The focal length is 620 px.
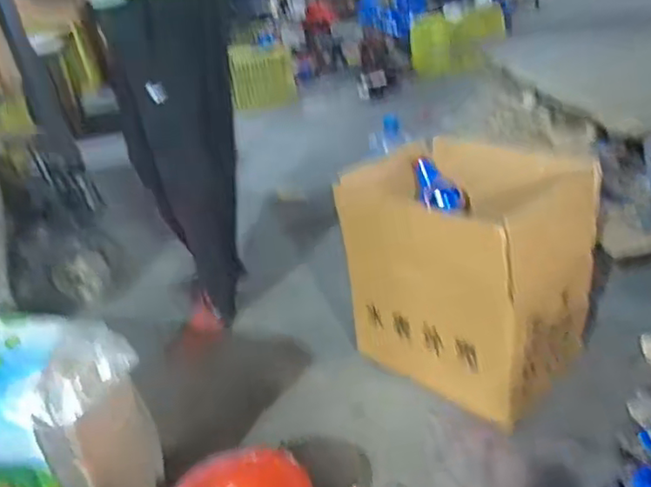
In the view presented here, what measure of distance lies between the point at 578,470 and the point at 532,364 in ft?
0.659

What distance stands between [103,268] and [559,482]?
4.704 feet

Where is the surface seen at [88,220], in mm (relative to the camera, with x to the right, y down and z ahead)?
(-691, -67, 1796)

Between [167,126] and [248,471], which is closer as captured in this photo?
[248,471]

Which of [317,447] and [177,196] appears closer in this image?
[317,447]

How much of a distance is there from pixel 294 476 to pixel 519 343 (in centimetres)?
47.4

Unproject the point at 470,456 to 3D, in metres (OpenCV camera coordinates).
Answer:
(0.266, 0.391, 1.132)

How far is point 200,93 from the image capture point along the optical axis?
1.336m

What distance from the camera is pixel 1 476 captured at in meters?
0.898

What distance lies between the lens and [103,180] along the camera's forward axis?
240.6 centimetres

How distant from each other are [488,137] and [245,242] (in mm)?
938

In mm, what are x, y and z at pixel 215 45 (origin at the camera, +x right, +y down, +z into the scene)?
(-239, -429, 1335)

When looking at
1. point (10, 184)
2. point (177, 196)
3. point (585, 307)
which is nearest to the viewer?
point (585, 307)

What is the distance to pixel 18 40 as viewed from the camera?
161.8 cm

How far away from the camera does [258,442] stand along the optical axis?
123.4cm

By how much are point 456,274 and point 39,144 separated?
127.5 centimetres

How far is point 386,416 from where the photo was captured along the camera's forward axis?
1218 mm

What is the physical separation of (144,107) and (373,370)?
76.3cm

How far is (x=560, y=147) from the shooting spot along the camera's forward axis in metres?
1.523

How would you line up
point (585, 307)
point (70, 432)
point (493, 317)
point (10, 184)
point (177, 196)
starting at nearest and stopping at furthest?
point (70, 432) < point (493, 317) < point (585, 307) < point (177, 196) < point (10, 184)

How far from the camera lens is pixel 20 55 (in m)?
1.624

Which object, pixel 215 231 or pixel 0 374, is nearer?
pixel 0 374

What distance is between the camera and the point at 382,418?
1.218 m
